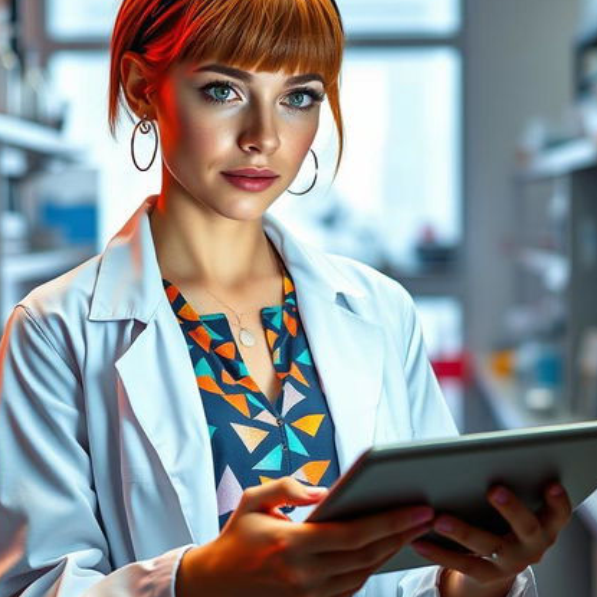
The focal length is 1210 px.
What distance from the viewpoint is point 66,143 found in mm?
4032

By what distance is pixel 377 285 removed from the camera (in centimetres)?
143

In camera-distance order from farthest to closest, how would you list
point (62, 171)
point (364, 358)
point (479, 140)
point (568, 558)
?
point (479, 140), point (62, 171), point (568, 558), point (364, 358)

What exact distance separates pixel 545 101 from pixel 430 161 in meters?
0.62

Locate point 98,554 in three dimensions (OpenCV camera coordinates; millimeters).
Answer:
(-189, 242, 1146)

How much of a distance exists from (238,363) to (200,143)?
24 centimetres

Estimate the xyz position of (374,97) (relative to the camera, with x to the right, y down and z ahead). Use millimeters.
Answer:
(377, -996, 6010)

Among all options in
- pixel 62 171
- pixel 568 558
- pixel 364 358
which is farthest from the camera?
pixel 62 171

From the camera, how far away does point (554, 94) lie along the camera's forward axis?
5.82 m

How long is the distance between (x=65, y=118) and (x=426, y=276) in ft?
7.57

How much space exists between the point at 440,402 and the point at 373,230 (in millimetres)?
4616

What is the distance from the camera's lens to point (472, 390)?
230 inches

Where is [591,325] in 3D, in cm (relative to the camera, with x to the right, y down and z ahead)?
(96, 9, 397)

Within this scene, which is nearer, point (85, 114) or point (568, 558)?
point (568, 558)

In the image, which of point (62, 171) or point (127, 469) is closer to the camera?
point (127, 469)

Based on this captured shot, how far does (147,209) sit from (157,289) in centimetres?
12

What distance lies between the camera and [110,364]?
1212 mm

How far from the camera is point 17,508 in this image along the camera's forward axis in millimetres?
1113

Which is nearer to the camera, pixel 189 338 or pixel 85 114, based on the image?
pixel 189 338

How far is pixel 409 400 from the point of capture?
4.55ft

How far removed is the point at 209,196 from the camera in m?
1.22

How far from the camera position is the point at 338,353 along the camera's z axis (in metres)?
1.31

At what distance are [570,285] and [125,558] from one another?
9.75ft
